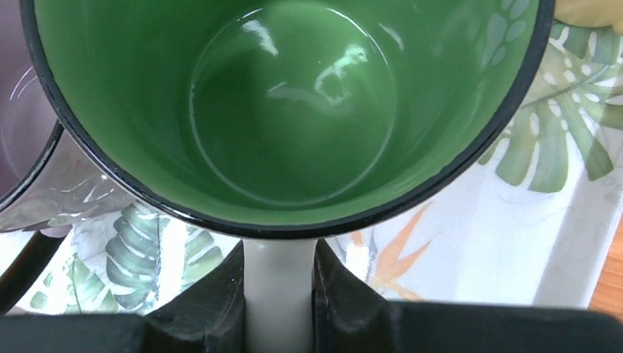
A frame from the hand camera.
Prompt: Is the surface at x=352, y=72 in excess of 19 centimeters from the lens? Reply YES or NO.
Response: NO

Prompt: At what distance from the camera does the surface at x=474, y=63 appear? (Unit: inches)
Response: around 3.8 inches

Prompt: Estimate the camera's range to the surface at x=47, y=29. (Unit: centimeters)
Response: around 7.6 centimeters

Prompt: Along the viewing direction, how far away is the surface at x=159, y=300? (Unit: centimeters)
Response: around 17.8 centimeters

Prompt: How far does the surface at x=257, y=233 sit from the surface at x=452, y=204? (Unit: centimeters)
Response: around 13.7 centimeters

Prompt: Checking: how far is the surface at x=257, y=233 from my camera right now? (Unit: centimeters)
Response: around 7.0 centimeters

